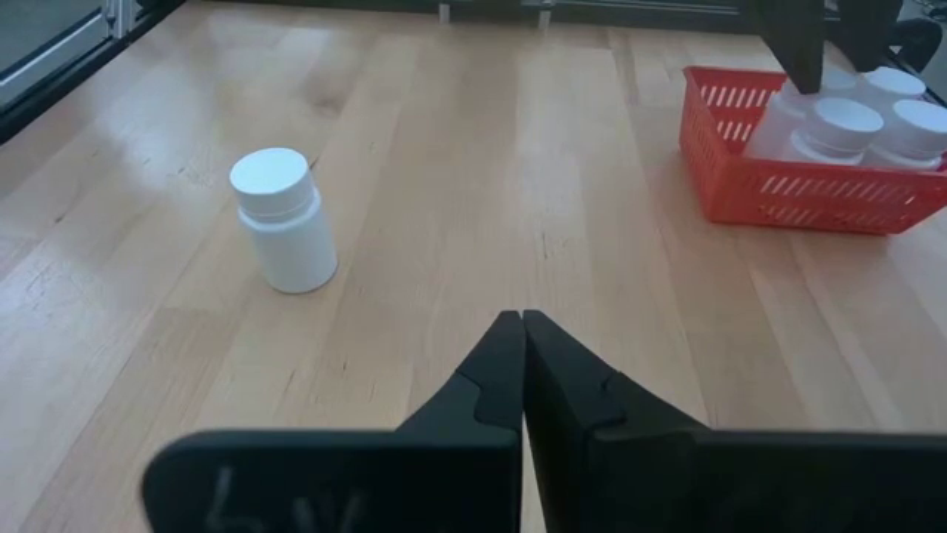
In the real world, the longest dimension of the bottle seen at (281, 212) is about 77 millimeters.
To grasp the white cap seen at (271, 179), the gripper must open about 33 millimeters.
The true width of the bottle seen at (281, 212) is 37 millimeters.
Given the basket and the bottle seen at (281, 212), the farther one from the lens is the basket.
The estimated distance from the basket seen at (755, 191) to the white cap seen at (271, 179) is 271 millimeters.
